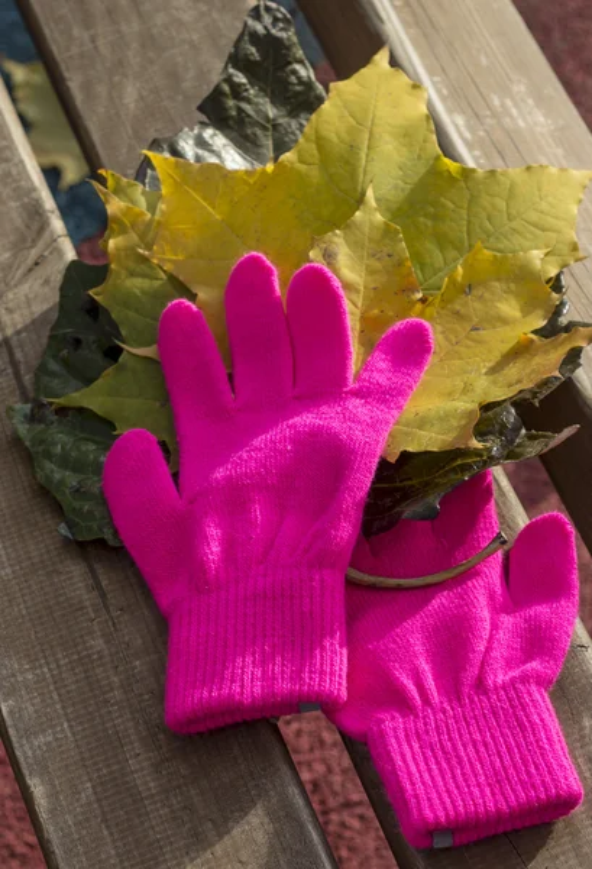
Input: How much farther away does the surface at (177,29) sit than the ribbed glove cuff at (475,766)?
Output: Around 184 mm, I think.
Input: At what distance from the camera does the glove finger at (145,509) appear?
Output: 740 mm.
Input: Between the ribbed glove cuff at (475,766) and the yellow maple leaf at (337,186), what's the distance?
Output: About 257 mm.
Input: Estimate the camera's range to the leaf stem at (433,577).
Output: About 737 mm from the camera.
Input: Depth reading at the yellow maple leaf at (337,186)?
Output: Depth: 757 mm.
